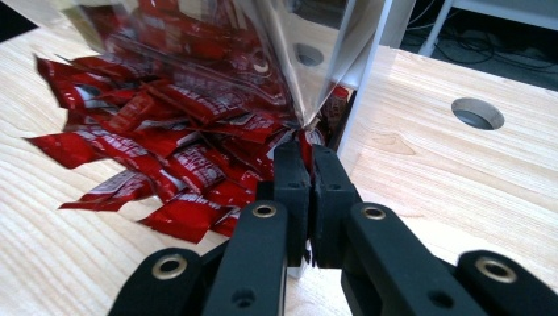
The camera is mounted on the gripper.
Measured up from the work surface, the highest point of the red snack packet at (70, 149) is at 99 mm.
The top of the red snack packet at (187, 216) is 94 mm above the work surface.
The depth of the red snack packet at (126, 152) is 126 mm.
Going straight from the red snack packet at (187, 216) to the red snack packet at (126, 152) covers 44 mm.
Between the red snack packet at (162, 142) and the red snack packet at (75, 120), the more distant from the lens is the red snack packet at (75, 120).
